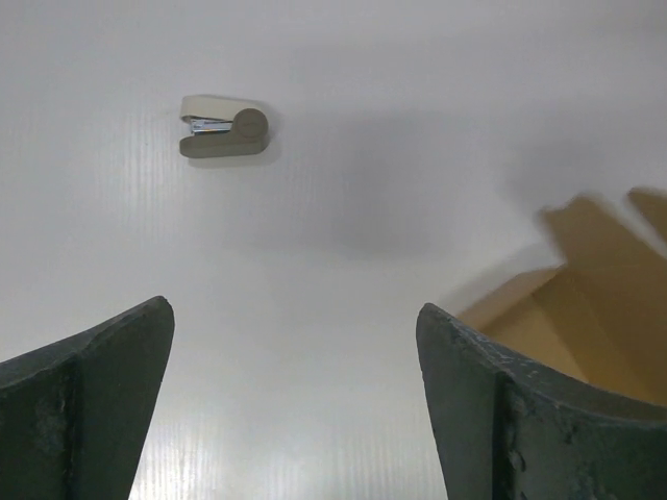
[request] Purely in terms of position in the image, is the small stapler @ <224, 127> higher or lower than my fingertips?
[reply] higher
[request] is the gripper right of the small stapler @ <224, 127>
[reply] yes
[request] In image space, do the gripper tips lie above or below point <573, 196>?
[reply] below
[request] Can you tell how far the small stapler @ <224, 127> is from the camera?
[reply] approx. 32.6 cm
